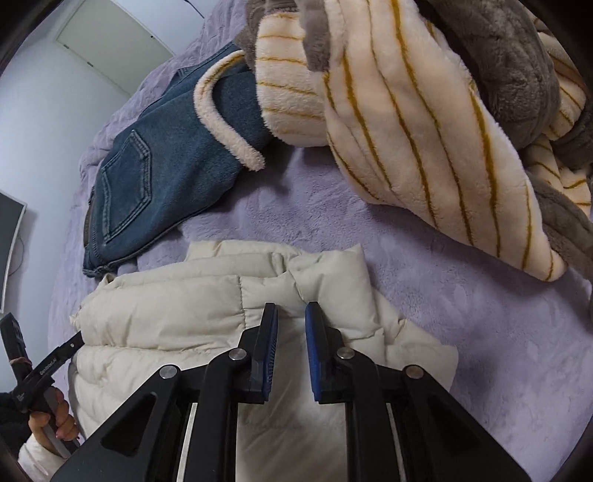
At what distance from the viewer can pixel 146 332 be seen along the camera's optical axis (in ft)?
0.46

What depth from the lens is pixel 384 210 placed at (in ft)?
0.48

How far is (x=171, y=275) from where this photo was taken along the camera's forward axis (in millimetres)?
159

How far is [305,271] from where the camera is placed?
123mm

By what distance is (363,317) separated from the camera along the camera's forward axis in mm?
105

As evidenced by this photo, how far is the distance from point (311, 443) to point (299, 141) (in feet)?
0.62

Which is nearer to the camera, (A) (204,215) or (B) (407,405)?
(B) (407,405)

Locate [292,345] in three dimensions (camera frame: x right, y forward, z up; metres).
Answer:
(0.001, 0.112, -0.050)

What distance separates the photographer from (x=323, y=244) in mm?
156

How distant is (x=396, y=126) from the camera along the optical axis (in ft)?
0.23

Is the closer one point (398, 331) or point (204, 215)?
point (398, 331)

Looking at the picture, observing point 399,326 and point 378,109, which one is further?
point 399,326

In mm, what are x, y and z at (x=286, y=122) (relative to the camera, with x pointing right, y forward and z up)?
(-3, 139, 87)

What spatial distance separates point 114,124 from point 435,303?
93.5 centimetres

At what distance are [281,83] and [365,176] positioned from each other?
81mm

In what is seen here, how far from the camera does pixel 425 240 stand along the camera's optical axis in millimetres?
129

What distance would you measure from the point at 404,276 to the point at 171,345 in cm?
16.1

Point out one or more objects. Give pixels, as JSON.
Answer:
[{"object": "bed cover", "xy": [482, 352]}]
